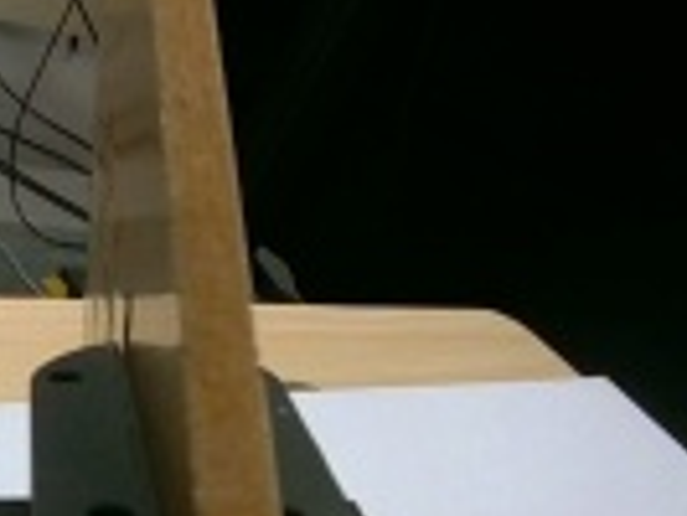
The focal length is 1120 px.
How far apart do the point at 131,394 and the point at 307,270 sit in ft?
5.283

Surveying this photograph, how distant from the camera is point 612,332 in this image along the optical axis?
1.412m

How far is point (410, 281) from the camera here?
62.85 inches

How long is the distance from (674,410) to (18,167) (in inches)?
47.12

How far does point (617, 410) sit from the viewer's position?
0.647 meters

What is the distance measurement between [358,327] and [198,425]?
557 mm

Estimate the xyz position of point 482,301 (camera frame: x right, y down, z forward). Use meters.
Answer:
(0.169, 0.059, 1.526)

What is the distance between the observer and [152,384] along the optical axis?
0.285 feet

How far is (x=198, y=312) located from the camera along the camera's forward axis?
0.245 feet

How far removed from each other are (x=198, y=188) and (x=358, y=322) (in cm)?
55.0

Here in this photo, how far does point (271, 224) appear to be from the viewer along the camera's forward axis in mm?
1700

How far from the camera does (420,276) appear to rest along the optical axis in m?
1.583

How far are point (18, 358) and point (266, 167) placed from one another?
3.984 ft

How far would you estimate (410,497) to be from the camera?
46.3cm

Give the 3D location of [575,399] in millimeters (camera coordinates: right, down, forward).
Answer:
(117, 76, 630)

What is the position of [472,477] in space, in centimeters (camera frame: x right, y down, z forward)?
(5.3, 9.5, 50.3)

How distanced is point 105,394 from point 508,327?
637 mm

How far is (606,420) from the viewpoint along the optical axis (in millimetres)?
626
